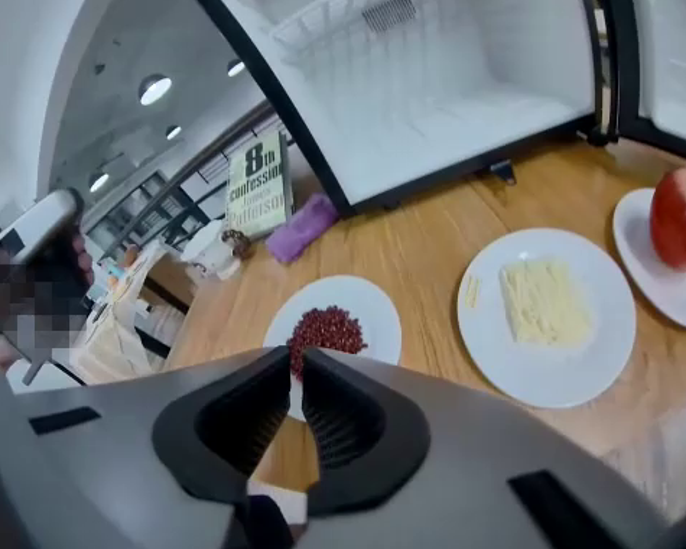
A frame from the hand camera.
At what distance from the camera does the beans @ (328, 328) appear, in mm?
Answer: The beans @ (328, 328) sits about 240 mm away.
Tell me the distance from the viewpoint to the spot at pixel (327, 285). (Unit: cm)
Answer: Around 27.4 cm.
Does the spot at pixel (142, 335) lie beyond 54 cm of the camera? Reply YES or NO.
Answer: YES.
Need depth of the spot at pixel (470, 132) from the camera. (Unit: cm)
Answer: Approximately 24.4 cm.
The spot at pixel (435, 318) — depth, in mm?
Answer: That's 201 mm.
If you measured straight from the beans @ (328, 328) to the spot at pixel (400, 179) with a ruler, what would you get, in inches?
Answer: Straight line: 7.8 in.
